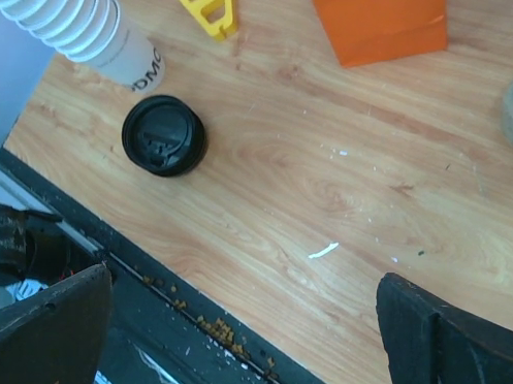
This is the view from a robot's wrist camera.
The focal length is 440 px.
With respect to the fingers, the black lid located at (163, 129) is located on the left.
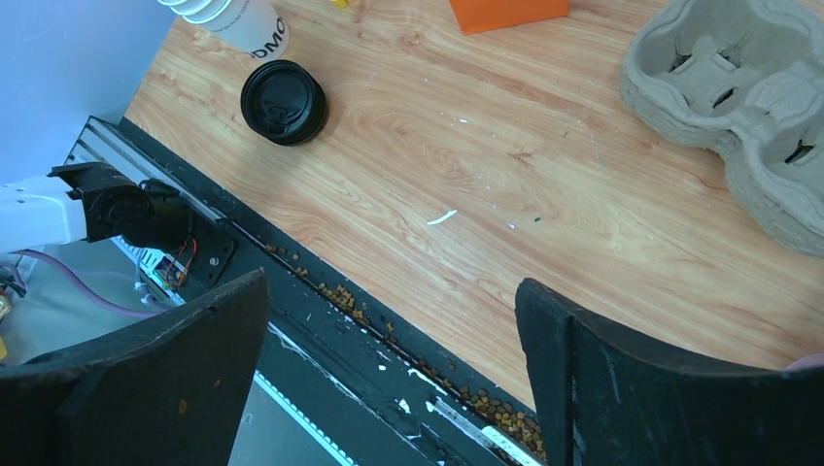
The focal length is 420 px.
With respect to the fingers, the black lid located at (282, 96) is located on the left.
